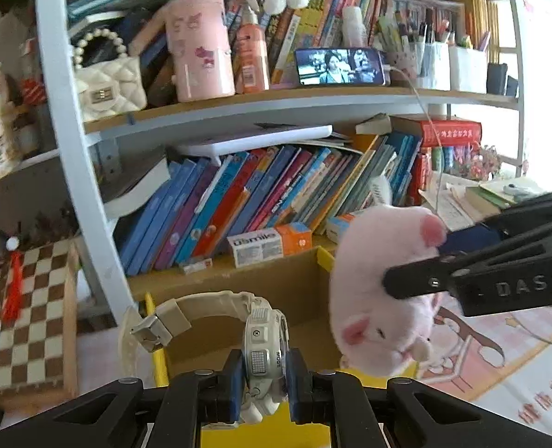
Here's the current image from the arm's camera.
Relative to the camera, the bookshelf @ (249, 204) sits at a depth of 62.5 cm.
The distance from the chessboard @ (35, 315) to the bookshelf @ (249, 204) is 40.7 cm.
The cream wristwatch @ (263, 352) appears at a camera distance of 12.8 cm.
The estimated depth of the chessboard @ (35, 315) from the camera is 40.5 cm.
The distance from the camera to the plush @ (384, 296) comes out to 17.9 cm.
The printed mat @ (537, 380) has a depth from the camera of 31.6 cm.
